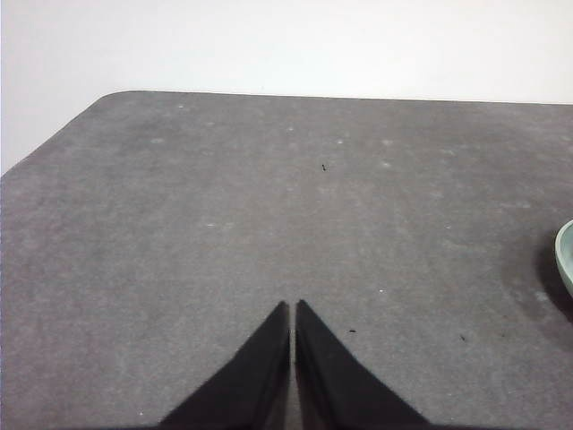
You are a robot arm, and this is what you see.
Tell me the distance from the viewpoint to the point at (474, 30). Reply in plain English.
The point at (474, 30) sits about 643mm away.
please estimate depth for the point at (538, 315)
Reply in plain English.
About 289mm from the camera.
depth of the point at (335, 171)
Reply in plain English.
I'd say 463mm.
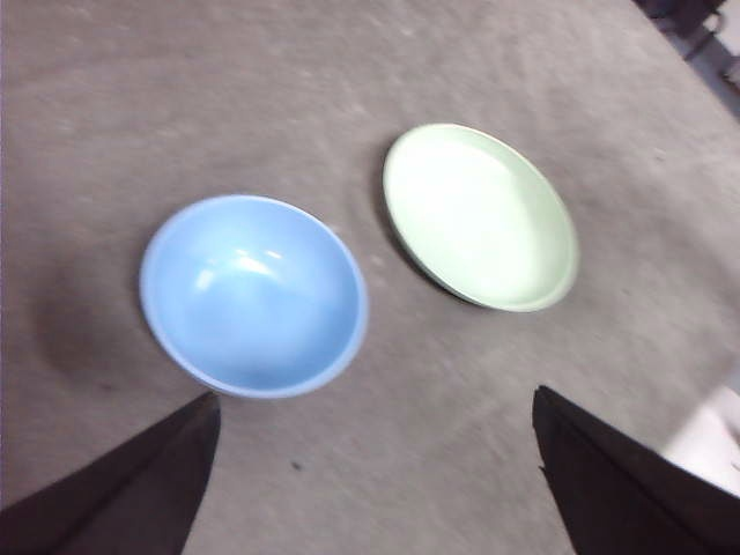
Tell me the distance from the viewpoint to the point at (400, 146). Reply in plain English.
The point at (400, 146) sits about 479mm away.
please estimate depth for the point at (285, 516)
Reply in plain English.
About 324mm from the camera.
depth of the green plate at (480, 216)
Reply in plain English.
I'd say 513mm.
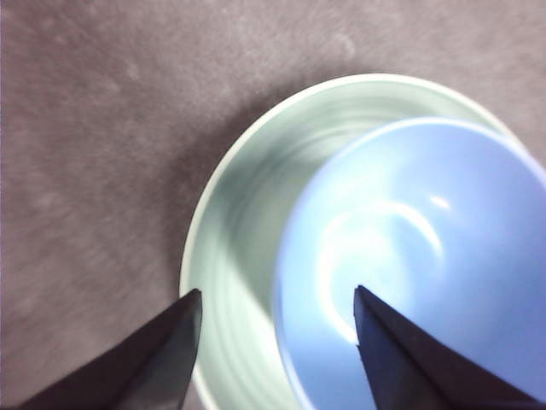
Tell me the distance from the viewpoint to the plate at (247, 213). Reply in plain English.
The plate at (247, 213) sits about 189mm away.
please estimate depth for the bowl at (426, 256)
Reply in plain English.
About 208mm from the camera.
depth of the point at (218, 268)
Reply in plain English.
I'd say 175mm.
